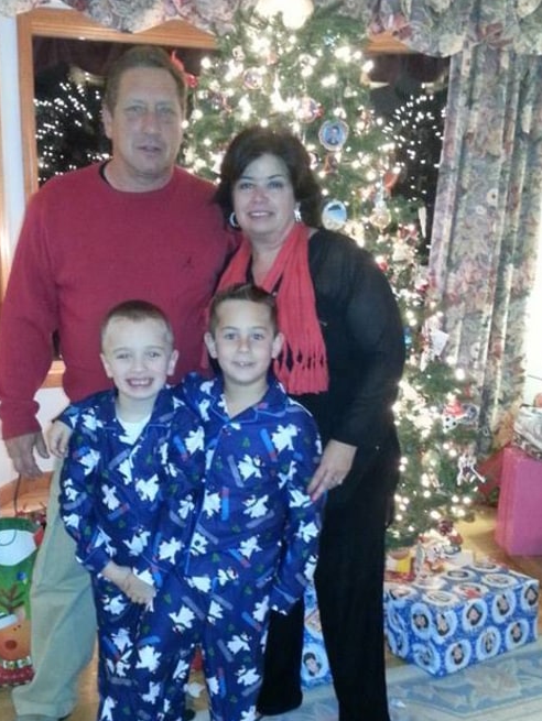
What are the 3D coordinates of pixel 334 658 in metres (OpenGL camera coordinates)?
(0.15, -0.70, -1.90)

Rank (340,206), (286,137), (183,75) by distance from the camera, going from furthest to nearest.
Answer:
(340,206), (183,75), (286,137)

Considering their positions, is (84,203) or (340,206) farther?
(340,206)

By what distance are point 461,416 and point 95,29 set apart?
7.33ft

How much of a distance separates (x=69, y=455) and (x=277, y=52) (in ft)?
5.16

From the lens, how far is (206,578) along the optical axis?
67.3 inches

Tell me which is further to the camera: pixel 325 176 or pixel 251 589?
pixel 325 176

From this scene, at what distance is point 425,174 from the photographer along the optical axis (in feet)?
14.1

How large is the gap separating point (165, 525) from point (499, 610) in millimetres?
1246

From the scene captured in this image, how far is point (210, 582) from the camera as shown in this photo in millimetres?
1711

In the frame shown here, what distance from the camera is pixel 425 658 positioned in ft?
7.85

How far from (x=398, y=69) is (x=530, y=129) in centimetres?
70

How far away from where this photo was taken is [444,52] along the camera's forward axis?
12.1 feet

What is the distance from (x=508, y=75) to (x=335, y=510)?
283cm

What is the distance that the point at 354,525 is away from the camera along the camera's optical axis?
1.81 meters

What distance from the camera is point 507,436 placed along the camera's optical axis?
13.3 ft

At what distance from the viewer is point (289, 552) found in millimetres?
1747

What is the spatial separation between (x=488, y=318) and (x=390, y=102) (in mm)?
1178

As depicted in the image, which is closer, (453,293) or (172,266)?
(172,266)

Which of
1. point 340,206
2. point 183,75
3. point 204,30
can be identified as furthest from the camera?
point 204,30

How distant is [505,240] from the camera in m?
4.10

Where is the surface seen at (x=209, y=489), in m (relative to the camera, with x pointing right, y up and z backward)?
(-0.13, -0.27, -1.69)

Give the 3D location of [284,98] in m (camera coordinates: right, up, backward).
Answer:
(0.04, 0.83, -2.69)
